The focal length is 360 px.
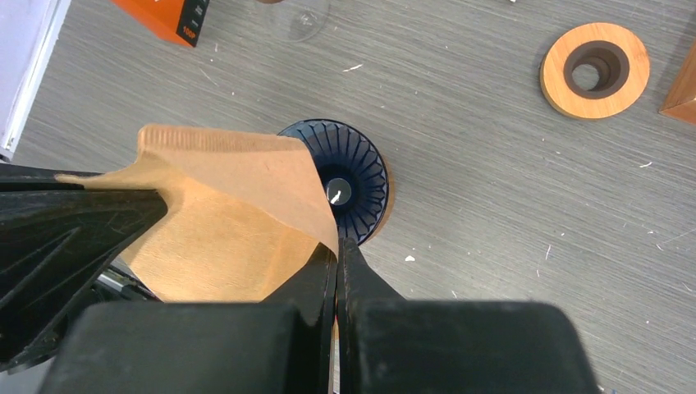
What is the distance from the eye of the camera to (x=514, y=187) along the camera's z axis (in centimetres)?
40.2

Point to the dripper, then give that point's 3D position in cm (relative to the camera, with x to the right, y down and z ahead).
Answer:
(356, 185), at (1.1, -1.4, 29.9)

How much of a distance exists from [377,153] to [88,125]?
0.48 meters

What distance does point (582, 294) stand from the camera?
1.278 ft

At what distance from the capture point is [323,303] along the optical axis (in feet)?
0.26

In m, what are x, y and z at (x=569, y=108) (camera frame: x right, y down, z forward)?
(0.238, -0.098, 0.371)

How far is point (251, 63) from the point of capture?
458 mm

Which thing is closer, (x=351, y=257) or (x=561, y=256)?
(x=351, y=257)

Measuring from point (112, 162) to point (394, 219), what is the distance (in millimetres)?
399

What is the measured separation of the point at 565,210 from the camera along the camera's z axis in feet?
1.29

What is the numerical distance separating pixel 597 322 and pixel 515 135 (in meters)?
0.23

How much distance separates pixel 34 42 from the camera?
56.9cm

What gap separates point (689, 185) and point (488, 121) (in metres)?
0.21

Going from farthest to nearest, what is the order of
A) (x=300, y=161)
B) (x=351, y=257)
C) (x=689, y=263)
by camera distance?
(x=689, y=263), (x=300, y=161), (x=351, y=257)

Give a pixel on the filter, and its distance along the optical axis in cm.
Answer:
(231, 213), 16.4 cm

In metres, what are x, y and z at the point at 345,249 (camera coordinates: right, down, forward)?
(0.001, 0.017, 0.125)

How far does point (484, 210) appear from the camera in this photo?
40.8 centimetres

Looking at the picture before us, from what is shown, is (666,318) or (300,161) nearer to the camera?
(300,161)

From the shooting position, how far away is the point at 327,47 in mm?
441
